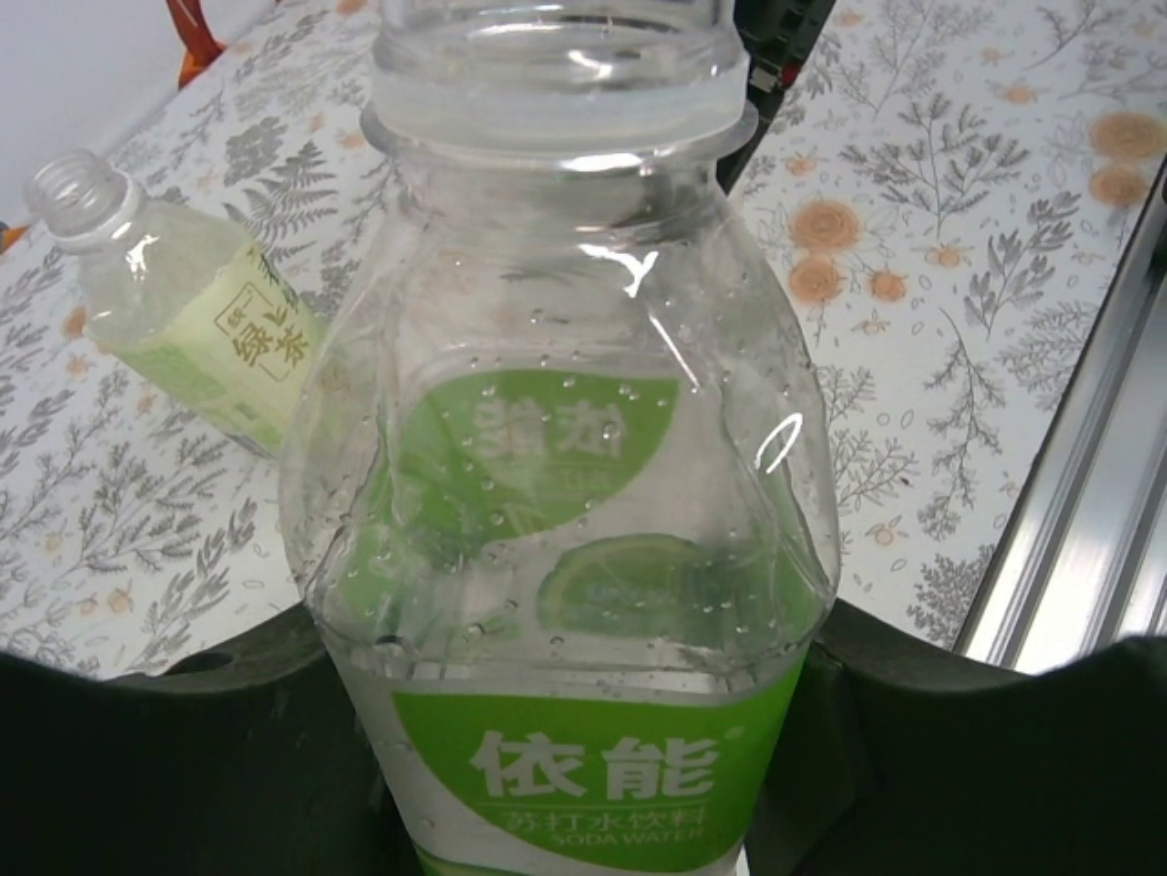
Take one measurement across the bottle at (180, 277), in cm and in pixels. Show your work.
Real size ≈ 6.0 cm
Opposite edges: (123, 361), (220, 219)
Size in pixels = √((220 − 123)² + (361 − 219)²) = 172 px
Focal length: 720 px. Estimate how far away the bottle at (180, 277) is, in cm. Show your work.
Depth = focal length × real size ÷ size in pixels = 720 × 6.0 ÷ 172 = 25.1 cm
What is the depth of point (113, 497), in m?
0.426
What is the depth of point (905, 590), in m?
0.319
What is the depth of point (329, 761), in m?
0.074
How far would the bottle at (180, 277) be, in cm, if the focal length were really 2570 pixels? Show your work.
Depth = focal length × real size ÷ size in pixels = 2570 × 6.0 ÷ 172 = 89.7 cm
